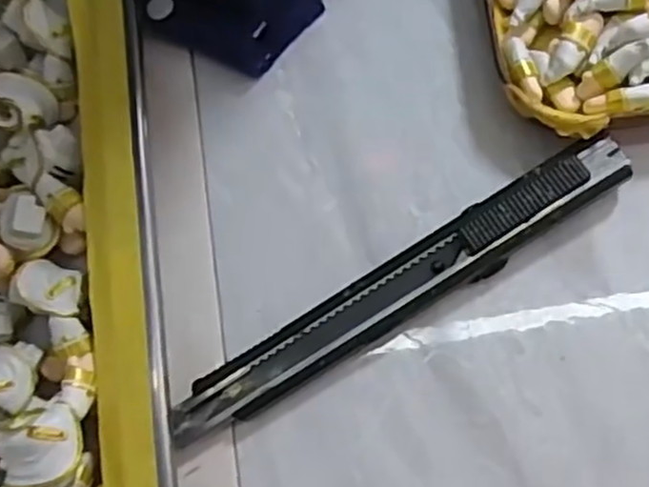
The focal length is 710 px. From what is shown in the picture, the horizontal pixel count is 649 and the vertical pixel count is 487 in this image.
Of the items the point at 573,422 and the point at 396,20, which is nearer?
the point at 573,422

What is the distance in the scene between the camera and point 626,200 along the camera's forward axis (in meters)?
0.18

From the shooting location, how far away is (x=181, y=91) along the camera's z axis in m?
0.21

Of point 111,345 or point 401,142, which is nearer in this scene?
point 111,345

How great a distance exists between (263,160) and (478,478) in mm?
103

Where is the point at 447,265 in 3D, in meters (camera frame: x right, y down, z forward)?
(0.032, 0.006, 0.178)

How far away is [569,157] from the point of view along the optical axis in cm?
17.5

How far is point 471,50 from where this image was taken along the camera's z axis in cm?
19.9

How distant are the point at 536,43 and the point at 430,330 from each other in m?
0.08

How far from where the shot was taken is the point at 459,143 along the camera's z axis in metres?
0.19

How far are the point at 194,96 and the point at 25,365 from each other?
0.280 ft

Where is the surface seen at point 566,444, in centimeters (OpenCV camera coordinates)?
(6.0, 5.0, 16.8)

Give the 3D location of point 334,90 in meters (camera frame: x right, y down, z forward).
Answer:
(0.004, -0.043, 0.204)

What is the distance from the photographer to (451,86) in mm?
198

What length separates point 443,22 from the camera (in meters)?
0.20

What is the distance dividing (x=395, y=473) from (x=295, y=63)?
0.384 feet

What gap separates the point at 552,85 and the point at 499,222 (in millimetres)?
40

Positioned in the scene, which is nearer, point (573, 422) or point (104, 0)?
point (573, 422)

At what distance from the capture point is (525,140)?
190 millimetres

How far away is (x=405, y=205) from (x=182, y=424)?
0.268ft

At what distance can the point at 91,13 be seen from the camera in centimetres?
19.8
